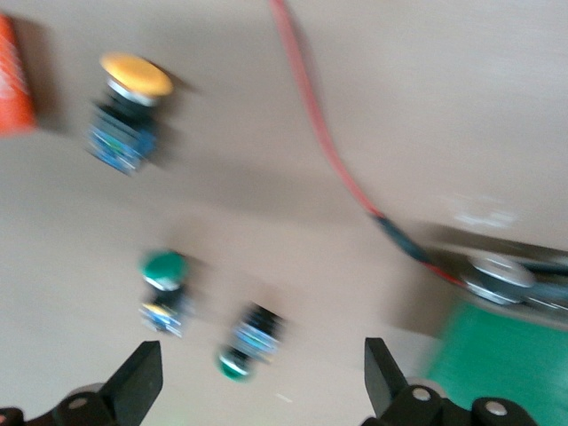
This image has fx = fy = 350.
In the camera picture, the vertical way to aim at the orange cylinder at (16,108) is up.
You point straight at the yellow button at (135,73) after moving 9.3 centimetres to the left and 15.3 centimetres up.
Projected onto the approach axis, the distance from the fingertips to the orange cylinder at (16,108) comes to 10.8 centimetres.
